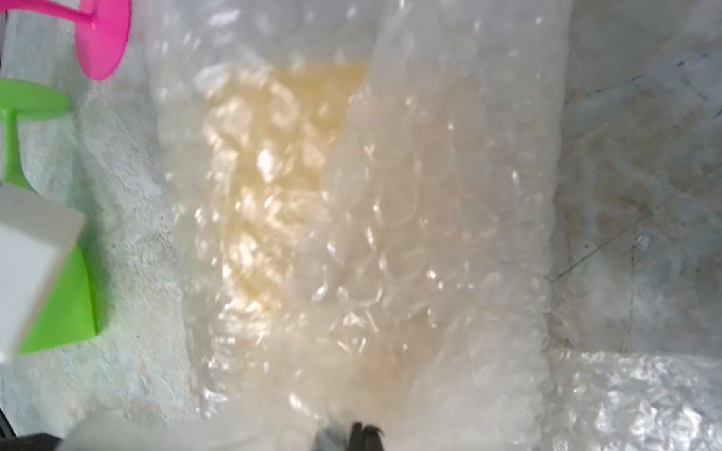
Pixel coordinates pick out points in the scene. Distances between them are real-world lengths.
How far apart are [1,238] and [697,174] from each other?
173mm

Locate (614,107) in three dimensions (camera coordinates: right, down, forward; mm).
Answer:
(77, -34, 138)

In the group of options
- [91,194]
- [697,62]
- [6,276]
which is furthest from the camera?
[91,194]

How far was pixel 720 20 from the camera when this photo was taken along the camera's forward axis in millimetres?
124

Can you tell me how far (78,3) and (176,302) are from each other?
0.233 m

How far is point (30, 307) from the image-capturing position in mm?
93

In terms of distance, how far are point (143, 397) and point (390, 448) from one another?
0.666ft

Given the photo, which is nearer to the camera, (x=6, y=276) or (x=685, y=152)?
(x=6, y=276)

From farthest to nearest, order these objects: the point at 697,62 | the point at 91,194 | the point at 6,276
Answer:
the point at 91,194, the point at 697,62, the point at 6,276

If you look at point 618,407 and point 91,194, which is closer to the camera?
point 618,407

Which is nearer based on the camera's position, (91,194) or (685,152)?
(685,152)

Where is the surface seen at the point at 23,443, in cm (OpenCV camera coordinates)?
(-9.6, 5.7, 12.3)

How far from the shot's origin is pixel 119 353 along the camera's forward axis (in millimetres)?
283

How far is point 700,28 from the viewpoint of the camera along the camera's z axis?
12.7cm

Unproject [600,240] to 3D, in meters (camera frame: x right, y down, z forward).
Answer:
(0.073, 0.004, 0.140)

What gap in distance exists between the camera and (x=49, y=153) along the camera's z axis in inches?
13.21

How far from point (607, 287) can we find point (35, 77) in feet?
1.394

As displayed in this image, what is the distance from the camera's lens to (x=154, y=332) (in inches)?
10.32

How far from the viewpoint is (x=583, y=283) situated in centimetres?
14.3

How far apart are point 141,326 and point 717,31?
0.295 metres

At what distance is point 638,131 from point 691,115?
0.042 ft

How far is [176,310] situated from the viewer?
25.2 cm

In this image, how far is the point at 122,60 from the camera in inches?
11.04
